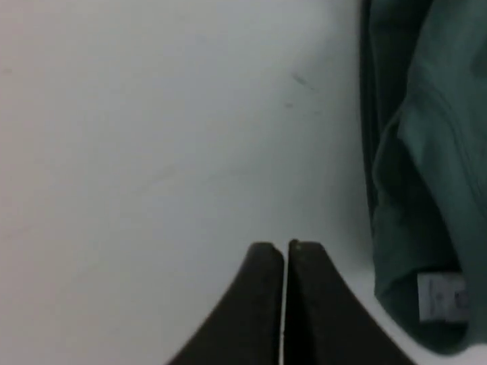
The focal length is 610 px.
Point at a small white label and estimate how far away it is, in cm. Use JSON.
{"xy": [442, 297], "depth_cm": 26.1}
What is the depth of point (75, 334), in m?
0.269
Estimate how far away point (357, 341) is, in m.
0.080
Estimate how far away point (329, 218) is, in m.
0.287
